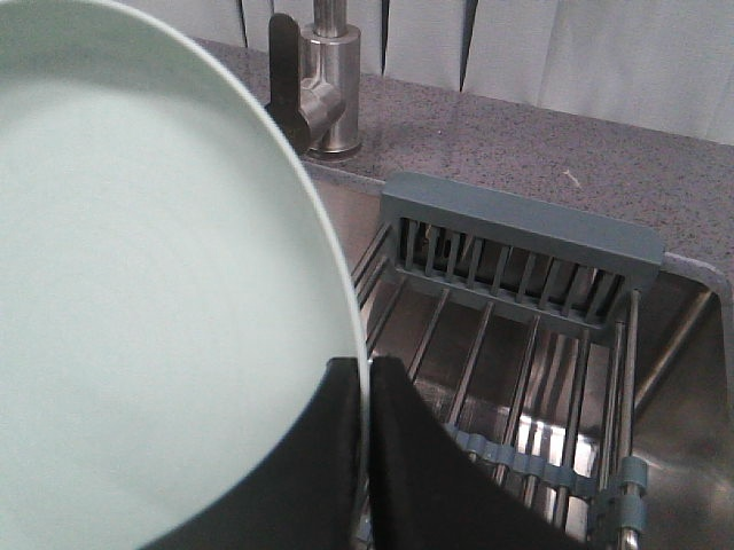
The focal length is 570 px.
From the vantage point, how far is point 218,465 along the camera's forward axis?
143mm

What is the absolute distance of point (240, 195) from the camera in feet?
0.460

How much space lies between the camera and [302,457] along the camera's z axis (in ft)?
0.256

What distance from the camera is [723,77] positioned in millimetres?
460

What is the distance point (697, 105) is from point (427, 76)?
0.238m

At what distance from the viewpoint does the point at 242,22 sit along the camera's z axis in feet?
1.980

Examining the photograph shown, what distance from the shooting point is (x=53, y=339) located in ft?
0.507

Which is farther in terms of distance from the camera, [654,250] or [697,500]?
[654,250]

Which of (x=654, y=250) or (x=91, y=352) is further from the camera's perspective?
(x=654, y=250)

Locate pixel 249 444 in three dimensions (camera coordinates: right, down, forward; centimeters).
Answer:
(-2.9, 4.7, 14.1)

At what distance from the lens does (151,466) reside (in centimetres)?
14.9

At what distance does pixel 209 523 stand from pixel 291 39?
336 mm

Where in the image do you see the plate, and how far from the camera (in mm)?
(149,287), 148 mm

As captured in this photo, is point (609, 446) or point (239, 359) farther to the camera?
point (609, 446)

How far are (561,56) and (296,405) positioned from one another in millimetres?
463

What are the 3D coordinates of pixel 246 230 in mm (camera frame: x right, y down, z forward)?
(-30, -6, 141)

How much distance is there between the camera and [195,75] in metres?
0.133

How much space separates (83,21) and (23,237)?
0.199 ft
